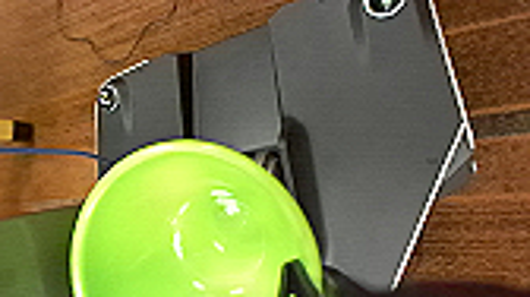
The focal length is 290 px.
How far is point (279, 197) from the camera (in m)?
0.117
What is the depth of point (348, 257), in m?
0.368
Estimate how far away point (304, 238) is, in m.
0.114
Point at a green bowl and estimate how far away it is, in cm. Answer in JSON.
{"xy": [197, 225], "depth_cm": 15.5}
